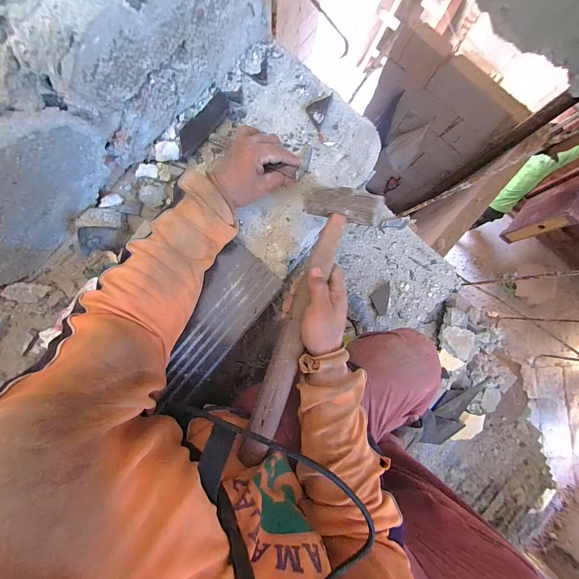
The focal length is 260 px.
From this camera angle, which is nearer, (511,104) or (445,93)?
(511,104)

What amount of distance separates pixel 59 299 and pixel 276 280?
12.82 inches

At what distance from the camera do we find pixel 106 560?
13.8 centimetres

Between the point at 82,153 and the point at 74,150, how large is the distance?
0.011 meters

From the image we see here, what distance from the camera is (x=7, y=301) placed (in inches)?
14.69

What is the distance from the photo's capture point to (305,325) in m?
0.313

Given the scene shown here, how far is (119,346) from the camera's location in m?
0.256

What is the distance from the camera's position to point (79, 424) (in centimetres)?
17.1

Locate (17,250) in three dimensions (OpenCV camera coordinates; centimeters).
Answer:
(-35.4, -5.0, 33.7)

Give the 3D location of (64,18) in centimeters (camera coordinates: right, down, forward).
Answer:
(-19.9, -24.1, 23.0)

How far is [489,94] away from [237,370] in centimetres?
196.3

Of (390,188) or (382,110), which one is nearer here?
(382,110)

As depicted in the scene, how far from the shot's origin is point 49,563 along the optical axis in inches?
4.75

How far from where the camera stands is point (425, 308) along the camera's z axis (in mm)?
568

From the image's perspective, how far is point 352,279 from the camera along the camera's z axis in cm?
57.4

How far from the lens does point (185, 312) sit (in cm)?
36.4

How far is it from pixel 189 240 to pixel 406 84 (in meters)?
2.061

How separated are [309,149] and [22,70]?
328 mm

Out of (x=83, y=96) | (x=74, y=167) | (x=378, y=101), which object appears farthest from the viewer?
(x=378, y=101)

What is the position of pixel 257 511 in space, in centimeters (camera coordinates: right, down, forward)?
(-3.1, 21.7, 25.4)

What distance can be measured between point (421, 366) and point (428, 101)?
200.3 centimetres

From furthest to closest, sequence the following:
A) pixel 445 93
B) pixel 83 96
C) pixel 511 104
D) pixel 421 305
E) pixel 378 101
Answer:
pixel 378 101, pixel 445 93, pixel 511 104, pixel 421 305, pixel 83 96

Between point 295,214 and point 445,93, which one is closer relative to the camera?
point 295,214
